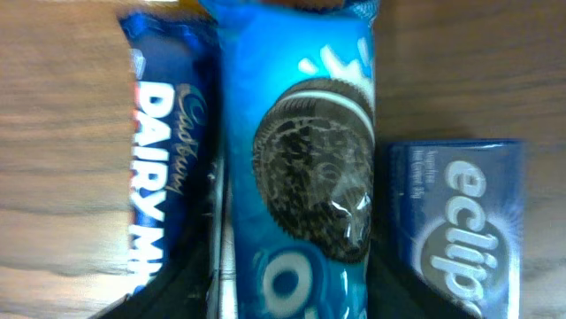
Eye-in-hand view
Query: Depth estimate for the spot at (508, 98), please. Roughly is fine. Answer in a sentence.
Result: The distance between the camera and the spot at (508, 98) comes out to 102mm.
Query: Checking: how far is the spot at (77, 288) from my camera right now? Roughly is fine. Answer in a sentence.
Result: The distance between the camera and the spot at (77, 288) comes out to 119mm.
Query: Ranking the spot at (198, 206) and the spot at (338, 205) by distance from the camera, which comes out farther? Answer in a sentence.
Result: In this photo, of the spot at (198, 206) and the spot at (338, 205), the more distant one is the spot at (198, 206).
